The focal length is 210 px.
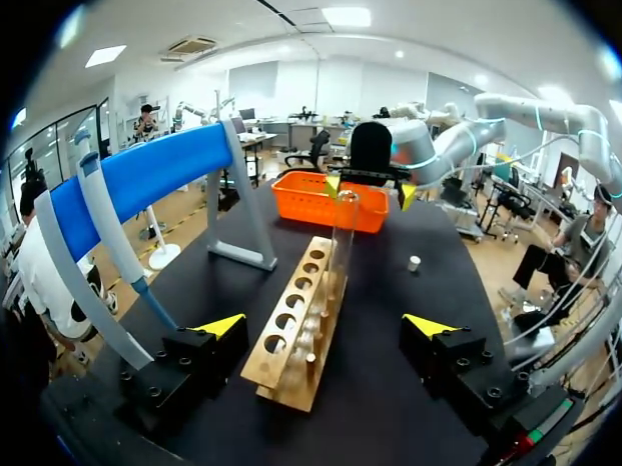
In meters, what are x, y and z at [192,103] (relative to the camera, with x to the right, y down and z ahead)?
(-3.041, -3.302, 4.049)

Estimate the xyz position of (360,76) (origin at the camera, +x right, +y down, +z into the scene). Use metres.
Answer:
(1.085, -3.713, 3.917)

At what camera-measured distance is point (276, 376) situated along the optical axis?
6.25 inches

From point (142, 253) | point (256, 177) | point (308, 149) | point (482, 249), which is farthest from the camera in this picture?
point (308, 149)

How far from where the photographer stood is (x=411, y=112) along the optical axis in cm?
138.9

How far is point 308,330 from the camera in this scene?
10.89 inches

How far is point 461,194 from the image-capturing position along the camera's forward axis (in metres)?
1.824

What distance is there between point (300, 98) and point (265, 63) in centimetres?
149.4

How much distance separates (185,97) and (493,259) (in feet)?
21.517

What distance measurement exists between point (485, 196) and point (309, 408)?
4.691m

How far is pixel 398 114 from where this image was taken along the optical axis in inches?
58.95

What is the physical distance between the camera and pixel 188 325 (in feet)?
0.911

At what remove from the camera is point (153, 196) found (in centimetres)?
18.2

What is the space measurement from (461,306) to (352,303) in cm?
22.0

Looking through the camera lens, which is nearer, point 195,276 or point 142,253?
point 195,276

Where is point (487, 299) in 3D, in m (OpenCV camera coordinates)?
(0.372, 0.139, 0.320)

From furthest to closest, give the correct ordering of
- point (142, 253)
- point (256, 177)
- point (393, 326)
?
1. point (256, 177)
2. point (142, 253)
3. point (393, 326)

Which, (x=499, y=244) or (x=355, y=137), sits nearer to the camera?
(x=355, y=137)

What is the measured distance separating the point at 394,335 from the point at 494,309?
61.87 inches

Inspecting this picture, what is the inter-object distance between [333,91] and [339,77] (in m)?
0.406

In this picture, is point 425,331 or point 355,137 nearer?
point 425,331

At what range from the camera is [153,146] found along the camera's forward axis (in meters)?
0.175

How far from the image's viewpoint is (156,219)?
2.072 meters
